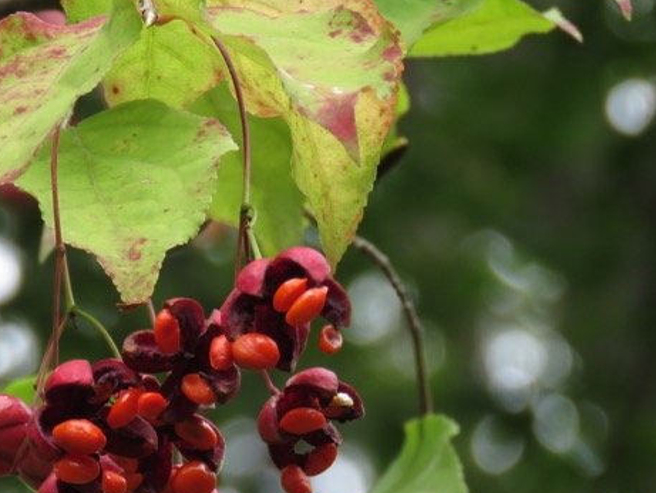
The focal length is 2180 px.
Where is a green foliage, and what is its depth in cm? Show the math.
Position in the image: (133, 185)
Edges: (78, 245), (195, 117)
Size in pixels = √((195 − 78)² + (245 − 117)²) = 173 px
True size ≈ 2.0 cm
Depth = focal length × true size / size in pixels = 2180 × 2.0 / 173 = 25.2 cm
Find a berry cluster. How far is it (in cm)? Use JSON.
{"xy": [164, 422], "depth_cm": 24.7}
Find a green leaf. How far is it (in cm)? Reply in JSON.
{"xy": [0, 111], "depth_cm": 24.2}
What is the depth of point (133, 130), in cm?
25.5
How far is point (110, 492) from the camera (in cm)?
24.4
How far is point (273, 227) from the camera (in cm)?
29.7
